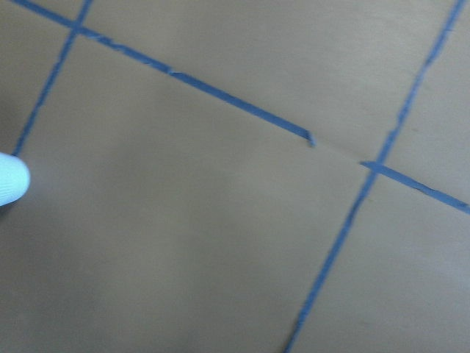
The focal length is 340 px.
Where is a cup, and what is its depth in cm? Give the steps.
Position in the image: (9, 181)
Edge pixels: (15, 157), (15, 201)
Span in pixels = 201 - 157 = 44 px
True span ~ 5.1 cm
Distance from the camera = focal length * true span / span in pixels = 340 * 5.1 / 44 = 39.4 cm
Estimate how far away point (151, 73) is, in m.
0.40
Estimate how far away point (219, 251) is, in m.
0.40
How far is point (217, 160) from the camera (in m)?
0.40
